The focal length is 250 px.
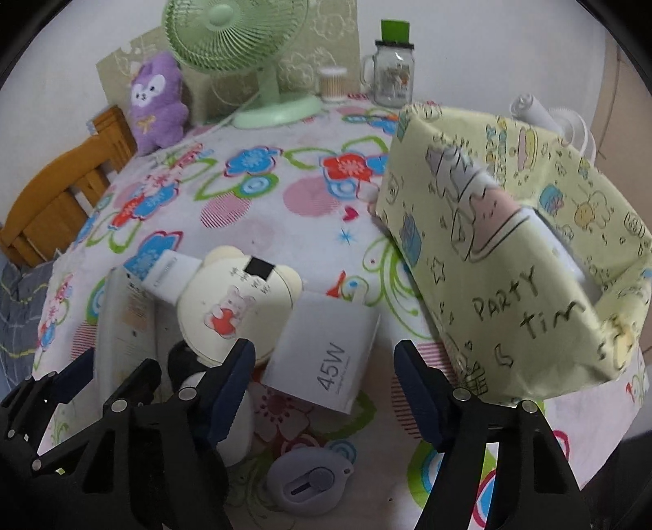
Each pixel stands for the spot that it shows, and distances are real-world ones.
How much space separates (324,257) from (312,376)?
9.5cm

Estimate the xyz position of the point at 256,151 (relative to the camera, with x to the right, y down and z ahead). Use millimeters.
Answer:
(-91, -171, 296)

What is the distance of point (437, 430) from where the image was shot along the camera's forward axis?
0.06m

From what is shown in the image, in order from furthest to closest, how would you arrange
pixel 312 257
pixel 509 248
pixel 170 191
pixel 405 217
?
pixel 170 191 → pixel 312 257 → pixel 405 217 → pixel 509 248

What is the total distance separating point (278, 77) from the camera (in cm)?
40.6

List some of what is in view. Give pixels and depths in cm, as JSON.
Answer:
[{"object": "yellow bag", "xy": [509, 244], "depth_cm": 6.5}]

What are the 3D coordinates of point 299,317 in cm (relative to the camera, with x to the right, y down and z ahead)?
(-1.3, 2.0, 12.8)

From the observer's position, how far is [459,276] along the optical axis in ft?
0.33

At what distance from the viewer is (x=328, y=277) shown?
0.565 feet

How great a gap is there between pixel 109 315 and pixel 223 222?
0.441 ft

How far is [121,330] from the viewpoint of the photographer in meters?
0.11

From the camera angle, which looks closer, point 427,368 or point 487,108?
point 427,368

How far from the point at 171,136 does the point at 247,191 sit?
31.7 cm

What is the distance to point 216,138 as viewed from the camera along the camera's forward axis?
0.35m

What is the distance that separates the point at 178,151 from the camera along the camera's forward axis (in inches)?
13.79

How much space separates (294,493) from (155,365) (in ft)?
0.33

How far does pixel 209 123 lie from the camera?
41.6 cm

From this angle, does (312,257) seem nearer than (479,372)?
No
